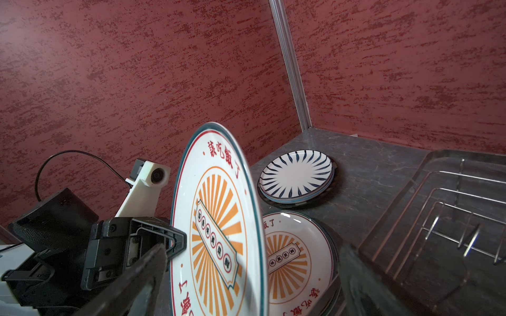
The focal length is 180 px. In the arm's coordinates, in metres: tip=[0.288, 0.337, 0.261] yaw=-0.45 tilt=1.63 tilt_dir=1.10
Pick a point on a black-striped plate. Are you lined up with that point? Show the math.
Black-striped plate: at (295, 175)
Where the gripper would land if it went straight down: (247, 254)
Offset right in the image ≈ 0.065 m
Offset up in the image ≈ 0.370 m
Image right, in the arm's axes = (cos(yaw), sin(yaw)) = (cos(-0.45), sin(-0.45)) = (0.900, -0.435)
Image up, in the arm's axes = (-sin(yaw), cos(yaw)) = (0.435, 0.900)
Move = offset right × image right + offset up × image up = 0.065 × (0.900, -0.435) + 0.370 × (0.435, 0.900) = (0.219, 0.305) m
Goal = tip + move = (0.288, 0.337) + (0.219, 0.305) = (0.507, 0.642) m
Distance to move = √(0.219² + 0.305²) = 0.375 m
Lined up (within 0.02 m)? 0.375 ≥ 0.02, so no
